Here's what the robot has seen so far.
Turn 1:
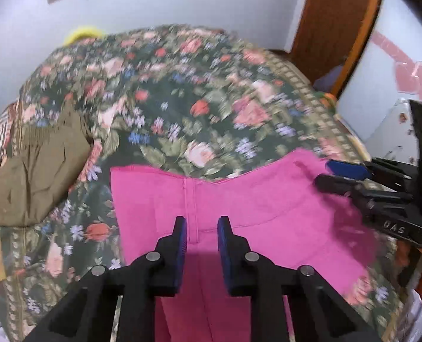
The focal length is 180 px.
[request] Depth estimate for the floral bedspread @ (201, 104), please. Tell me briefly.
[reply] 25.1cm or so.
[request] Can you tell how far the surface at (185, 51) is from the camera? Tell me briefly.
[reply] Close to 37.5cm.
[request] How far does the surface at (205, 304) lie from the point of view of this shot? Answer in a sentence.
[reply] I'd say 11.1cm.
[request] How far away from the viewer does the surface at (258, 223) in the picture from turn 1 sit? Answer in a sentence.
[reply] I'd estimate 15.9cm.
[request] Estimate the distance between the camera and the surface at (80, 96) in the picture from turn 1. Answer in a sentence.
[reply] I'd estimate 32.6cm.
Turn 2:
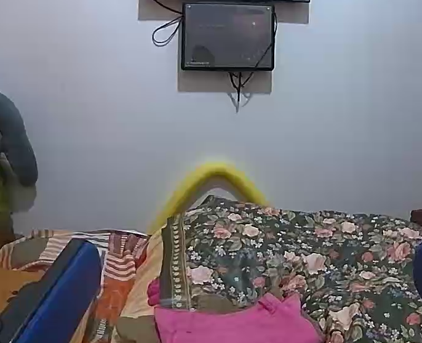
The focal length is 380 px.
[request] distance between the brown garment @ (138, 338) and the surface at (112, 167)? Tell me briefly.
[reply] ~120.4cm
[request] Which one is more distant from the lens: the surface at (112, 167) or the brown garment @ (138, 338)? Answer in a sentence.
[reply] It would be the surface at (112, 167).
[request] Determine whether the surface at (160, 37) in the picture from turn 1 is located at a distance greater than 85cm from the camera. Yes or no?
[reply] No.
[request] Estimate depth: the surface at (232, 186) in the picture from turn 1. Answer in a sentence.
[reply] The depth is 18.5cm.
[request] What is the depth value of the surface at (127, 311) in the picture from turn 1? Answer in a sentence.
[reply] That's 4.2cm.
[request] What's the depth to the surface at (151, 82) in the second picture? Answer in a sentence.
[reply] It's 163.9cm away.
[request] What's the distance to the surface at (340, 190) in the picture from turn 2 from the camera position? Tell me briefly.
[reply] Estimated at 184.0cm.
